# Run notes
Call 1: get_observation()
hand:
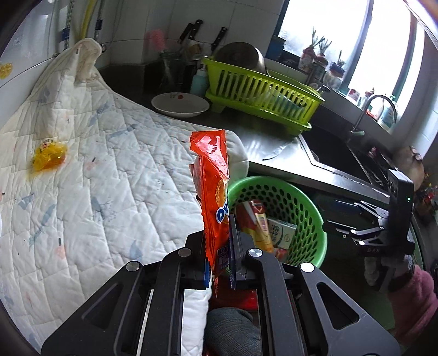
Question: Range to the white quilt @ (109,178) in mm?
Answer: 257 millimeters

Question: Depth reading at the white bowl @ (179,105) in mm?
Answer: 521 millimeters

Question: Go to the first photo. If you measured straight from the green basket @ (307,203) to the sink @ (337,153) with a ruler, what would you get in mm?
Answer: 597 millimeters

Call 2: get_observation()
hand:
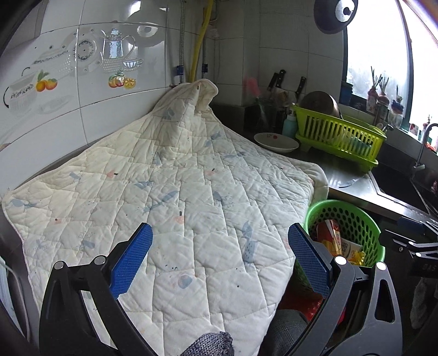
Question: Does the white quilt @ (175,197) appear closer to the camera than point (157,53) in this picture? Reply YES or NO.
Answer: YES

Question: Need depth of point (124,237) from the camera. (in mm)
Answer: 261 millimeters

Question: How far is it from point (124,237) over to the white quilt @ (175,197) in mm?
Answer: 146 millimeters

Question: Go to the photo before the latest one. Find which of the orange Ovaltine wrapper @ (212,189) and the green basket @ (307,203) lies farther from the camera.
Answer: the green basket

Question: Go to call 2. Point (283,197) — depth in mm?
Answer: 376 millimeters

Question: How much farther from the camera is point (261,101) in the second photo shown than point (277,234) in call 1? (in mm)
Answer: 345 millimeters

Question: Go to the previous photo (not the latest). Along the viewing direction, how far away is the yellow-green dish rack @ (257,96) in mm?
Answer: 488 millimeters

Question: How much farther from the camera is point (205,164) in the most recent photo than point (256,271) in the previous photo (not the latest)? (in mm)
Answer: 428 millimeters

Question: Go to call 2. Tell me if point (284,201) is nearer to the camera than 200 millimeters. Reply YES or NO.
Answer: NO

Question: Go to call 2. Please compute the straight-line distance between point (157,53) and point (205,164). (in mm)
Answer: 434 millimeters

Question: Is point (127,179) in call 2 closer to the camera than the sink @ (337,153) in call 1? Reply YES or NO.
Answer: YES

